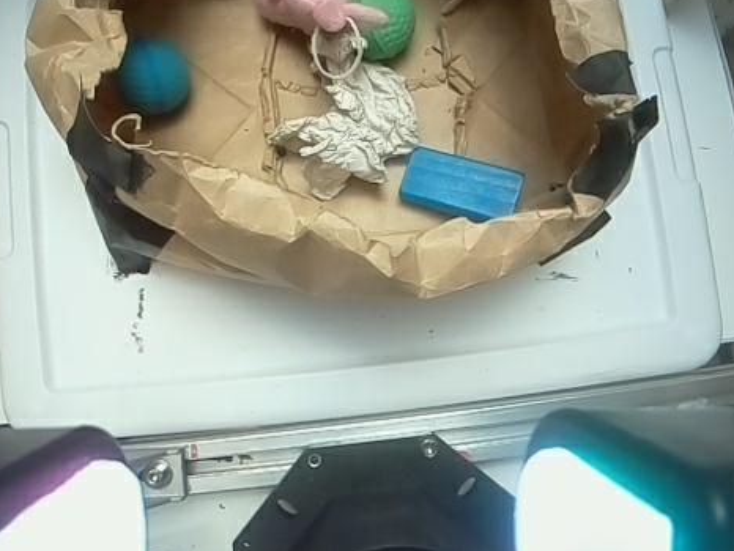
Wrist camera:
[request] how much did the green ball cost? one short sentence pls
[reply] I can't tell what the green ball cost from a photo.
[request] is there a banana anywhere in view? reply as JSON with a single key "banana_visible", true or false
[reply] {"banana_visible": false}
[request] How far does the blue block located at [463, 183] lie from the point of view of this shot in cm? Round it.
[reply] 29cm
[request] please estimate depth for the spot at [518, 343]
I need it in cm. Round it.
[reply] 30cm
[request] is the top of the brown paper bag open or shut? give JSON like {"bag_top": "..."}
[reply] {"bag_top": "open"}
